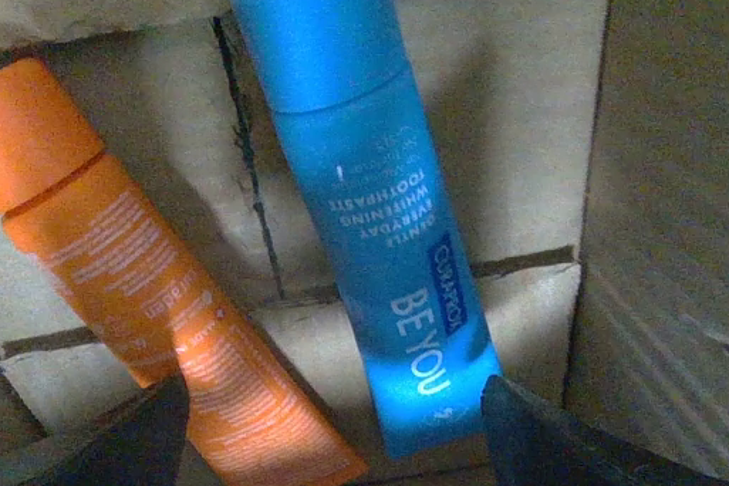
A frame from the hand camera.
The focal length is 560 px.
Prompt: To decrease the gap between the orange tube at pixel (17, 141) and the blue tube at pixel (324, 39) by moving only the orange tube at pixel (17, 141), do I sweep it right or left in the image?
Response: right

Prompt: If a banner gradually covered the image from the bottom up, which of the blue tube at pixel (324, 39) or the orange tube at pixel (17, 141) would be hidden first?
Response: the orange tube

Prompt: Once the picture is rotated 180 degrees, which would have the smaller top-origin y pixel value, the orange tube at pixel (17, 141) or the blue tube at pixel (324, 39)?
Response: the orange tube

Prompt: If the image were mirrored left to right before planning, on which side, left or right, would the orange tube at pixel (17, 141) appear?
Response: right

